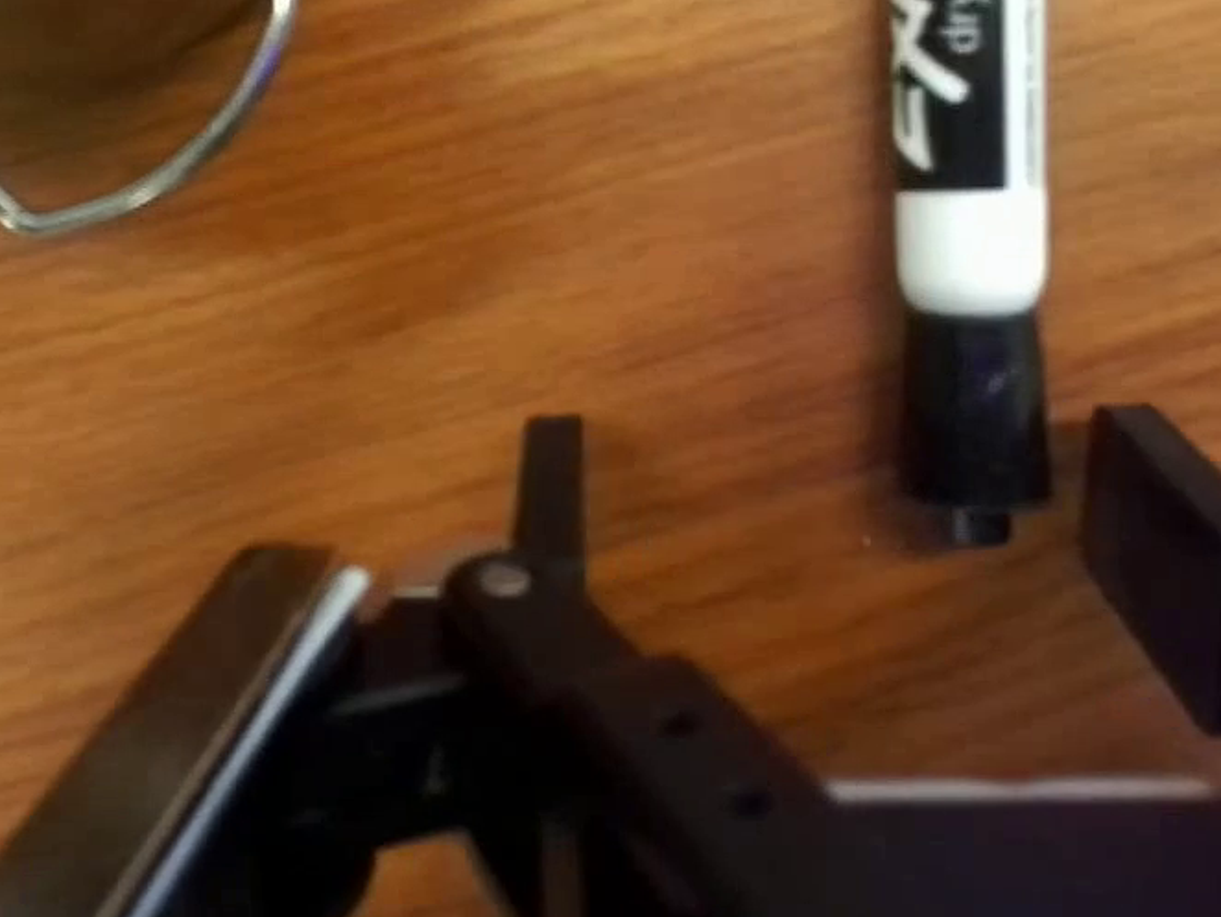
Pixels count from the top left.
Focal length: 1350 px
The marker lies at roughly 6 inches from the camera.
The z-distance from the camera to the cap is 7 inches.
